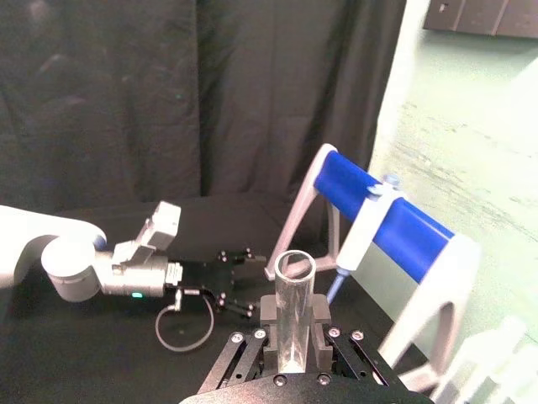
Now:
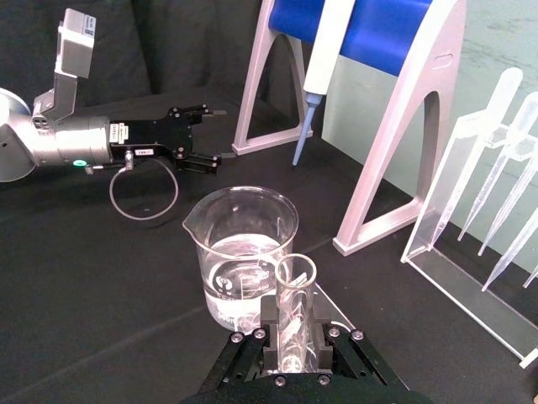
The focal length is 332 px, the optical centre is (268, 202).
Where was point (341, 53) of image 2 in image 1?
[374, 241]
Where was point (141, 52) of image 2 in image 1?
[199, 163]
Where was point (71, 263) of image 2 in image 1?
[110, 382]
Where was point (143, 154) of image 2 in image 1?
[190, 293]
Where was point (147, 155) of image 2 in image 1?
[194, 294]
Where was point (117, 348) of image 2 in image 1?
out of view
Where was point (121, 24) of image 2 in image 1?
[187, 142]
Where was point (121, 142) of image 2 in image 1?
[175, 284]
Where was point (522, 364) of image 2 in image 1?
out of view
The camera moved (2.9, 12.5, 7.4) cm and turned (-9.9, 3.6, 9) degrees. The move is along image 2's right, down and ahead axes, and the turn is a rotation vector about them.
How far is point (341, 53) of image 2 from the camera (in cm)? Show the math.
Match in image 1: (374, 241)
Lens distortion: small
With the camera's turn undone = (374, 241) rotated by (9.9, -3.6, -9) degrees = (352, 168)
Shift in y = 168 − 53 = 115 px
Pixels from centre = 168 − 202 = -34 px
Depth = (focal length × move down − pixels from centre × move ahead) / shift = (332 × 12.5 − (-34) × 7.4) / 115 = (4150 − (-251.6)) / 115 = 4401.6 / 115 = 38.3 cm
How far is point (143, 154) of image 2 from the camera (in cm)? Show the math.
Match in image 1: (190, 293)
Lens distortion: small
With the camera's turn undone = (190, 293) rotated by (9.9, -3.6, -9) degrees = (181, 247)
Shift in y = 247 − 154 = 93 px
Pixels from centre = 247 − 202 = 45 px
Depth = (focal length × move down − pixels from centre × move ahead) / shift = (332 × 12.5 − 45 × 7.4) / 93 = (4150 − 333) / 93 = 3817 / 93 = 41.0 cm
